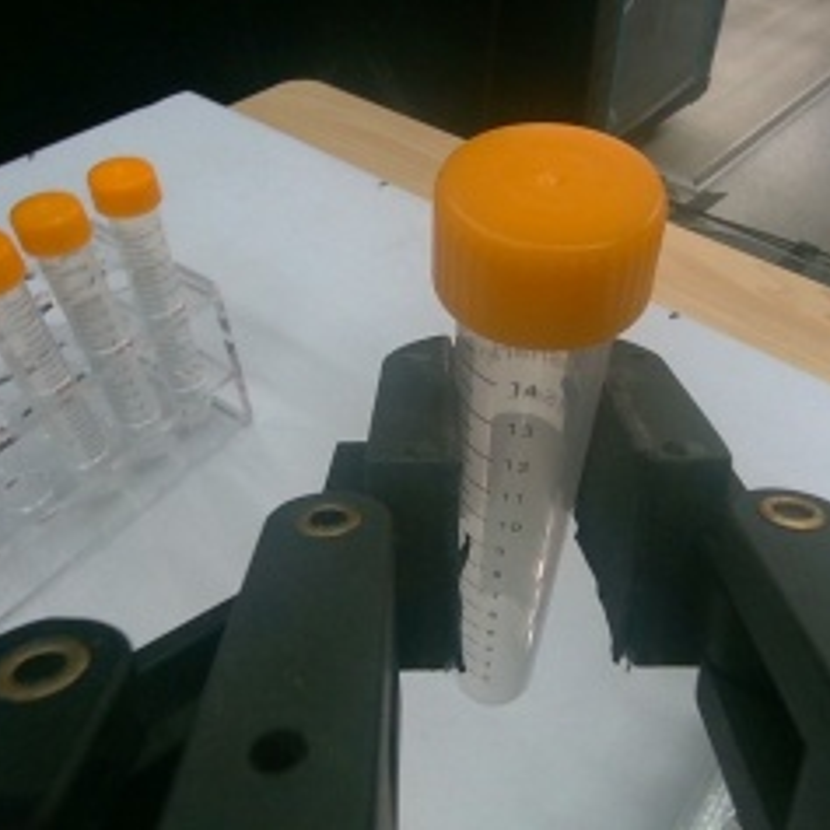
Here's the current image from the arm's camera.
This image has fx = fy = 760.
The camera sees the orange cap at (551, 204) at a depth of 2 inches.
